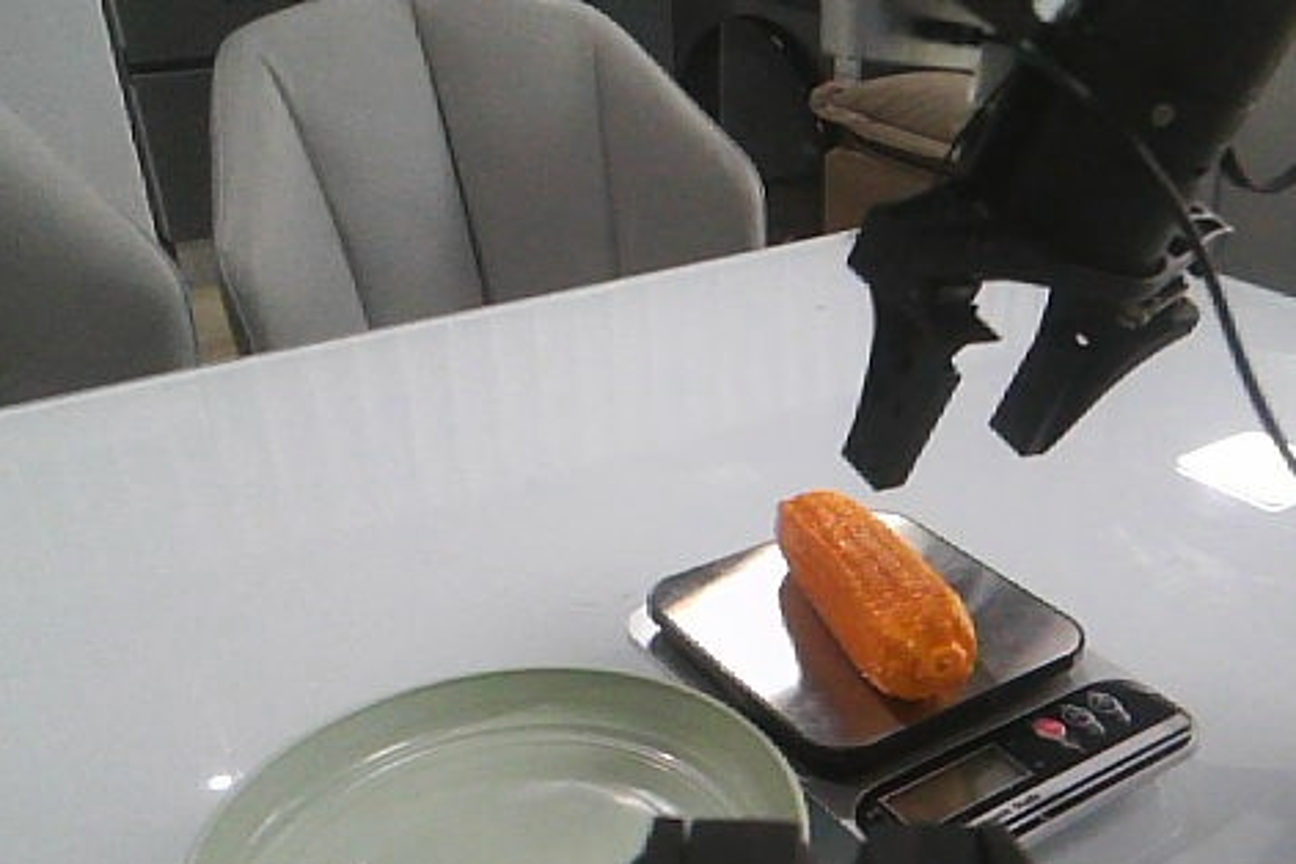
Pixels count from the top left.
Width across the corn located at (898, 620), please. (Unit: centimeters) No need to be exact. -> 5
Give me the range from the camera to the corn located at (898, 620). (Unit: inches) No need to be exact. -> 19
